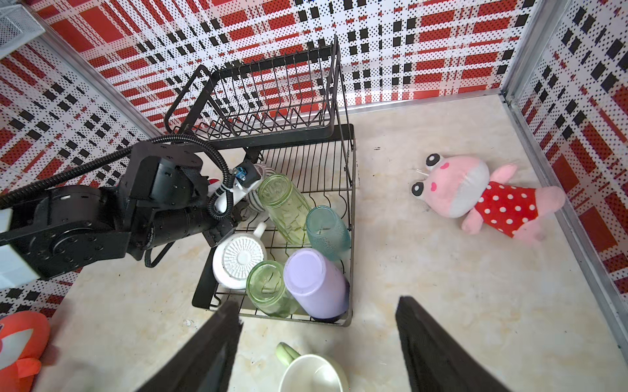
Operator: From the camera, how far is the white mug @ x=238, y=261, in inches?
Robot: 15.3 in or so.
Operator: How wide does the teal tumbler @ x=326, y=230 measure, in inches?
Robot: Roughly 2.6 in.
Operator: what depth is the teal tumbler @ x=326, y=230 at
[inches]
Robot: Looks like 13.9 in.
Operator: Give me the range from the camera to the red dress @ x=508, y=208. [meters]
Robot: I'd estimate 0.360 m.
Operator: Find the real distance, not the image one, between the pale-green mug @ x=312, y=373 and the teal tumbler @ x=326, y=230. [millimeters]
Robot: Best guess: 201 mm.
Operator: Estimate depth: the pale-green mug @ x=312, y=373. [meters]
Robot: Around 0.333 m.
